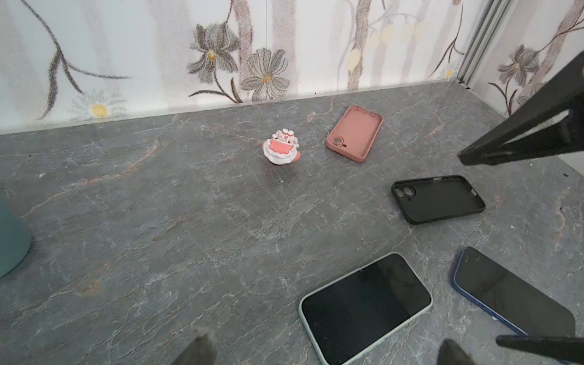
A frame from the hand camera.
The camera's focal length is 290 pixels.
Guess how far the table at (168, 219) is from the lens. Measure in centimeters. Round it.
38 cm.

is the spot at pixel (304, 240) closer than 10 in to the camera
No.

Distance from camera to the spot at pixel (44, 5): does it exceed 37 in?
No.

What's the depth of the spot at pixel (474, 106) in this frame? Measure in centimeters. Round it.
67 cm.

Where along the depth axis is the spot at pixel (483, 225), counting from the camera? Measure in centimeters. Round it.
42 cm.

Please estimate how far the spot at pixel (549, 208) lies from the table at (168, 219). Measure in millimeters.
601 mm.

